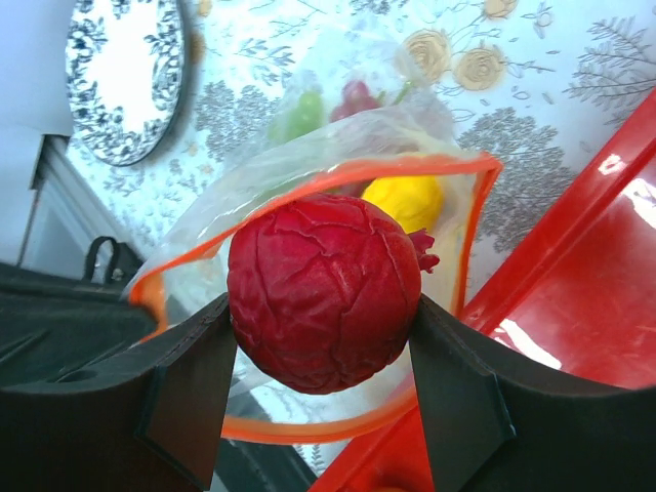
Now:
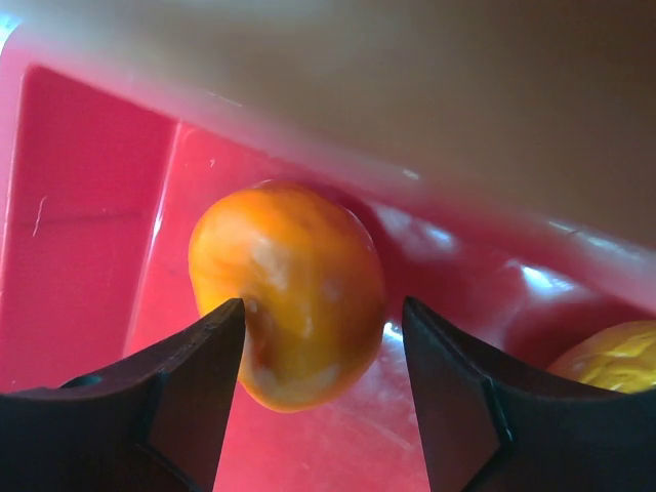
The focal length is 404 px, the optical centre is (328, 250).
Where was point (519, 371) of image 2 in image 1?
on the gripper
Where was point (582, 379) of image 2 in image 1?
on the gripper
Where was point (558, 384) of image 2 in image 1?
on the gripper
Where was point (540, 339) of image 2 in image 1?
out of view
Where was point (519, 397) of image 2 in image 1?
on the gripper
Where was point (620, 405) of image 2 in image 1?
on the gripper
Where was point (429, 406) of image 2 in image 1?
on the gripper
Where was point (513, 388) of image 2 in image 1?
on the gripper
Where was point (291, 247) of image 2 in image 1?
out of view
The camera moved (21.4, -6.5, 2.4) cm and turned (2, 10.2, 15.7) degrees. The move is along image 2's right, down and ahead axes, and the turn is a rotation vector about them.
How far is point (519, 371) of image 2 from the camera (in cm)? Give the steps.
Same point in image 1: it moves with the camera, so can't triangulate
Depth: about 7.8 cm
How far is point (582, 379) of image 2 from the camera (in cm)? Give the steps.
Same point in image 1: it moves with the camera, so can't triangulate
Depth: about 11.7 cm
